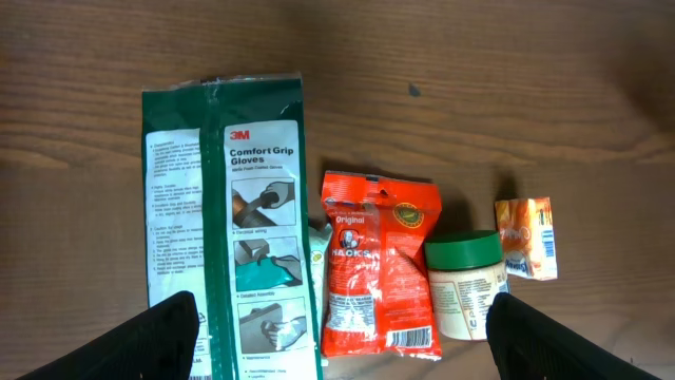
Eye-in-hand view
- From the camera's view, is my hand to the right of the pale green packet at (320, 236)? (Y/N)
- Y
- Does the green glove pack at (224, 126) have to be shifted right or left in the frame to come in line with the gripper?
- right
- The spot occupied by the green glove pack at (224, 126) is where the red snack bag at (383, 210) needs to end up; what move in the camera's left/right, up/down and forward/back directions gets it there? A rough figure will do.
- left 13 cm, then up 7 cm, then back 2 cm
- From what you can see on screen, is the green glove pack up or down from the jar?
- up
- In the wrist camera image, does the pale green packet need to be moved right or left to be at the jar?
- right
